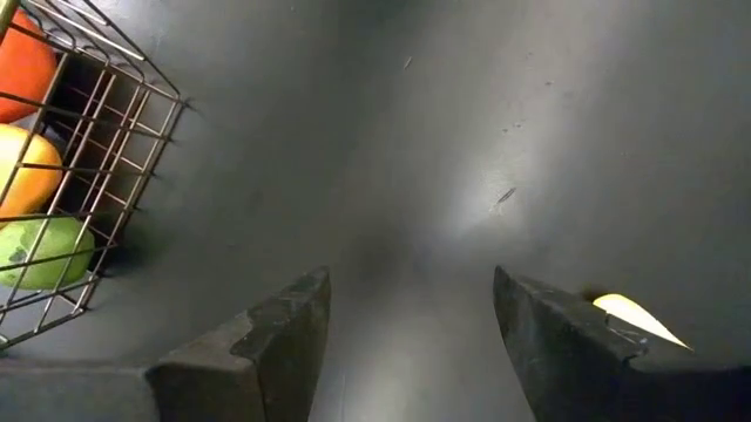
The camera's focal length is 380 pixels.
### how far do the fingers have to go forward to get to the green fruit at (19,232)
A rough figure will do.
Looks like 9 cm.

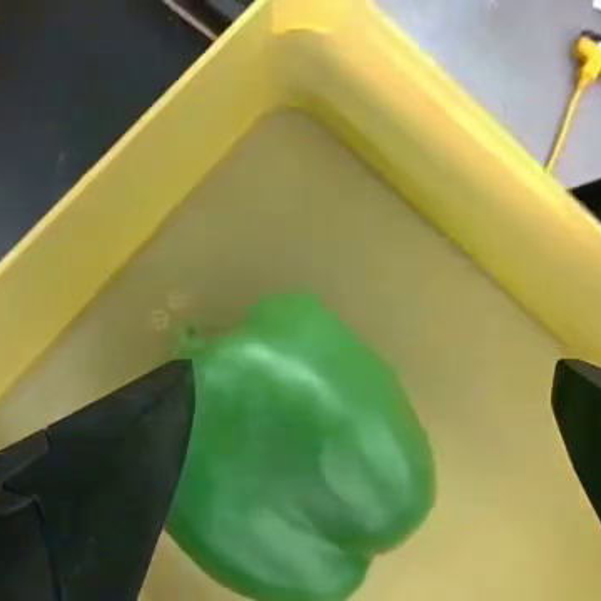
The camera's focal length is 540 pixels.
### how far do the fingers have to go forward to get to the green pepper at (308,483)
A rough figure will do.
Looks like 1 cm.

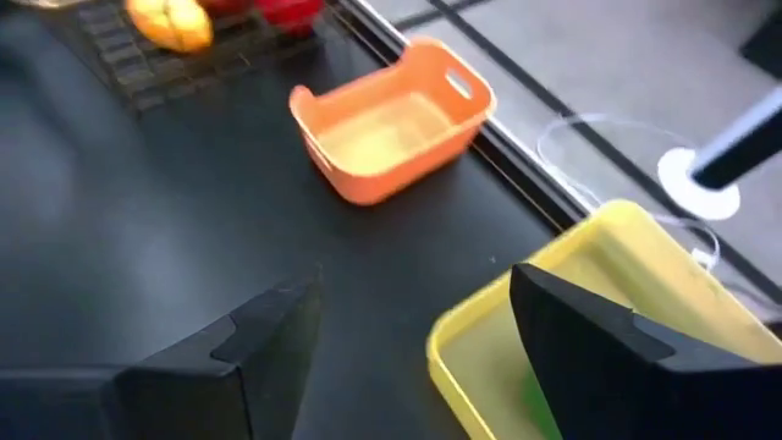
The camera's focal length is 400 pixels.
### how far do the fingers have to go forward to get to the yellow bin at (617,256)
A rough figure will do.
Looks like 18 cm.

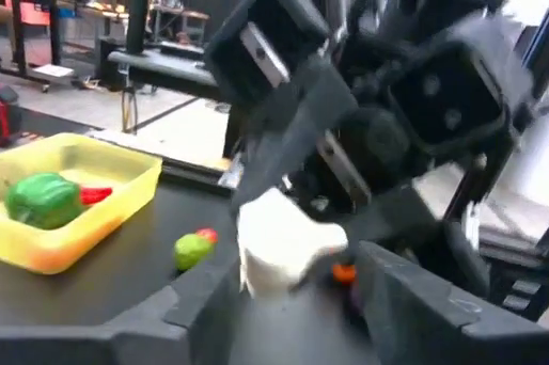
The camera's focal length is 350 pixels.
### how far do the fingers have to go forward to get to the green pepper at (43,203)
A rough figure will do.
Looks like 28 cm.

